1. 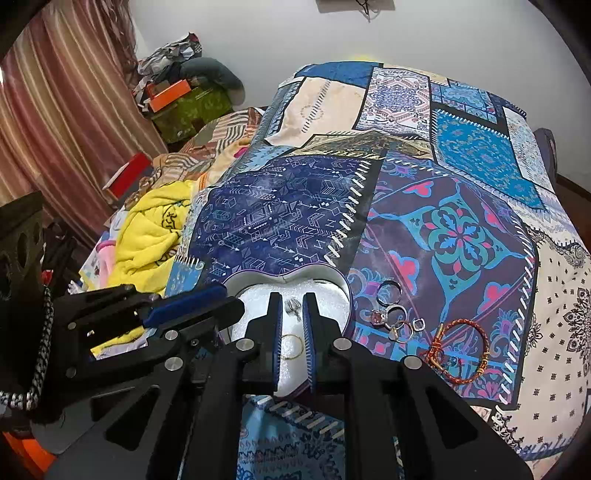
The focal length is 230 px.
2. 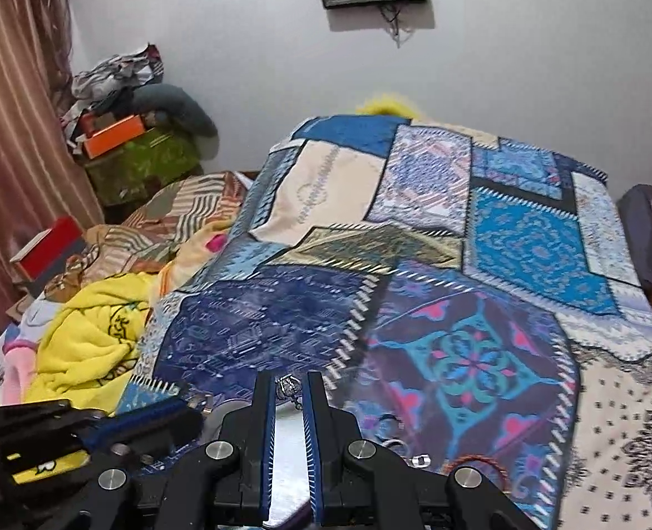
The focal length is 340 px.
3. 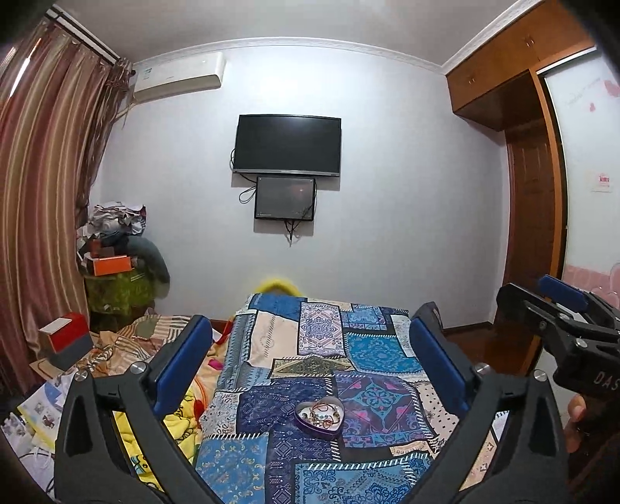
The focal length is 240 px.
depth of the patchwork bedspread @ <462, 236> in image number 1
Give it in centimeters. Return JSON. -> {"answer_cm": 16.2}
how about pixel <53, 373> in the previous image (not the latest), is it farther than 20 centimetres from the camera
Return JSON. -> {"answer": true}
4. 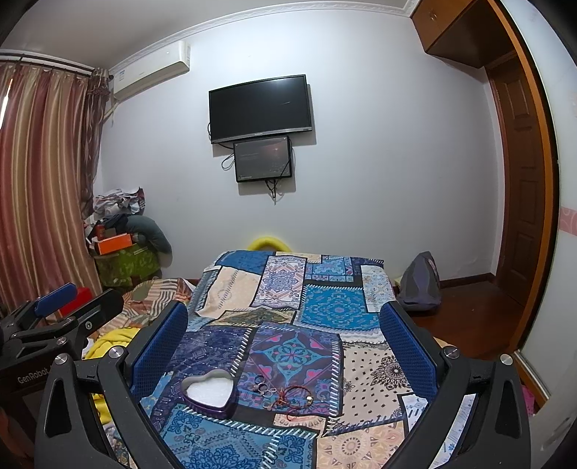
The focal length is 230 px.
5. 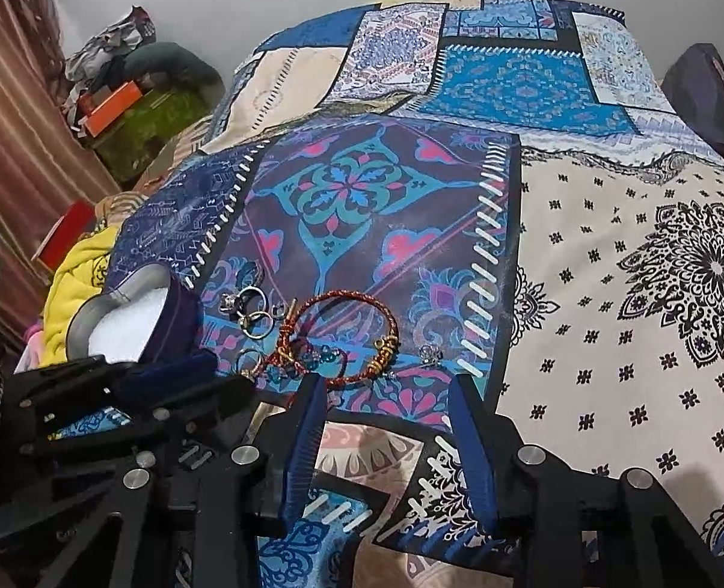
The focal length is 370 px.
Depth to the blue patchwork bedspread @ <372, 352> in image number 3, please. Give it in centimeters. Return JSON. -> {"answer_cm": 78.7}
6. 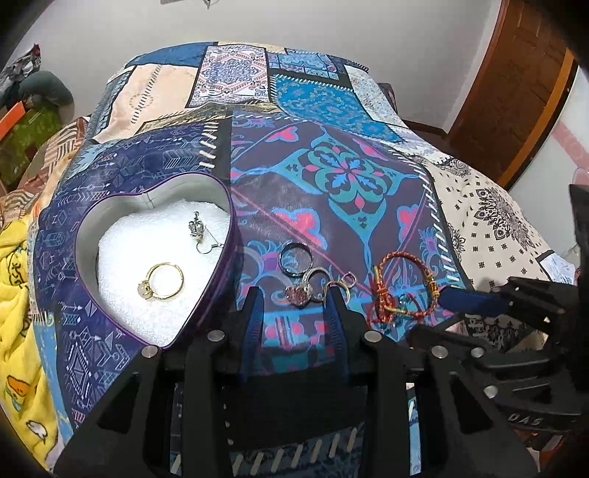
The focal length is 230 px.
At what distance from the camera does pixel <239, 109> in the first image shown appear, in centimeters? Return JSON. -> {"answer_cm": 154.3}
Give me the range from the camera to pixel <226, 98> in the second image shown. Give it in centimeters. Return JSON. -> {"answer_cm": 149.1}
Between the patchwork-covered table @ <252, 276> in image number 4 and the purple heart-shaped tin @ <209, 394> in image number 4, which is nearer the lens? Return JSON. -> {"answer": "purple heart-shaped tin"}
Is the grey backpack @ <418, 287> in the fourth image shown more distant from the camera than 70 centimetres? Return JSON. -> {"answer": true}
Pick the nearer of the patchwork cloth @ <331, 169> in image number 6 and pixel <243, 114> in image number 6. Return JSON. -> {"answer": "patchwork cloth @ <331, 169> in image number 6"}
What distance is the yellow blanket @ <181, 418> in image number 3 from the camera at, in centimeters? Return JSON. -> {"answer_cm": 40.1}
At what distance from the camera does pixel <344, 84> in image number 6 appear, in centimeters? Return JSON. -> {"answer_cm": 49.5}
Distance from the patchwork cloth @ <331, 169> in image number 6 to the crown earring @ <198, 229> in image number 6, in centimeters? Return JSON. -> {"answer_cm": 11.1}
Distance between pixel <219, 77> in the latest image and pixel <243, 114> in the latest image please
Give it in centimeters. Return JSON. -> {"answer_cm": 33.4}
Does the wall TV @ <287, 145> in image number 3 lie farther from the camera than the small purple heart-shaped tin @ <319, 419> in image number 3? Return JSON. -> {"answer": true}
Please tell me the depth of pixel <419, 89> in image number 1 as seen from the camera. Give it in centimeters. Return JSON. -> {"answer_cm": 41.7}
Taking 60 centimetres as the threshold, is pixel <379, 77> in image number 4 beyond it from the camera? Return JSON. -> {"answer": true}
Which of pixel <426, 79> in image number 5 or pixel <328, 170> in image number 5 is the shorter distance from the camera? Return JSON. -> {"answer": "pixel <328, 170> in image number 5"}
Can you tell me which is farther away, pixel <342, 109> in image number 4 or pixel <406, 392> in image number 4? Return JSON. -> {"answer": "pixel <342, 109> in image number 4"}
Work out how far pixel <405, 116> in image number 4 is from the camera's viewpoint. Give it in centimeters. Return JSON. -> {"answer_cm": 137.1}
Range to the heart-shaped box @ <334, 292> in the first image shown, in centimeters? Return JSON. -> {"answer_cm": 16.6}
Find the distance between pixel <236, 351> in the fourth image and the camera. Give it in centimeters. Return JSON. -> {"answer_cm": 44.7}
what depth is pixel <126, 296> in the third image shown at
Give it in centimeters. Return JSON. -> {"answer_cm": 119.3}
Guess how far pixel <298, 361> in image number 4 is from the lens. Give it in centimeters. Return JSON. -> {"answer_cm": 40.4}
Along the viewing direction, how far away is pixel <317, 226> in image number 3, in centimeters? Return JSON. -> {"answer_cm": 165.4}
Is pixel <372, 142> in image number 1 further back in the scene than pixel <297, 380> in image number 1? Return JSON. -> {"answer": true}
